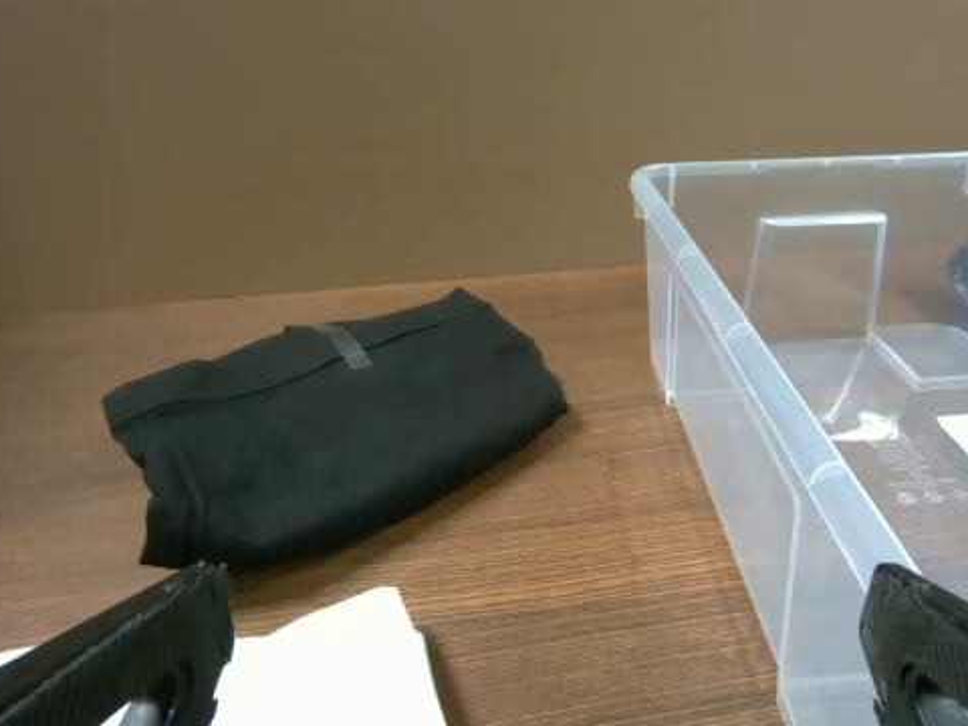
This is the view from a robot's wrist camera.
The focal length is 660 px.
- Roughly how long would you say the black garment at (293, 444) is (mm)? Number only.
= 222
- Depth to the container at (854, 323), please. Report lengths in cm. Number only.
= 49.2
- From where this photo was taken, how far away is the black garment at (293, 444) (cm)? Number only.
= 34.3
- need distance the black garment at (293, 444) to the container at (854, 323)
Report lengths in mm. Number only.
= 399
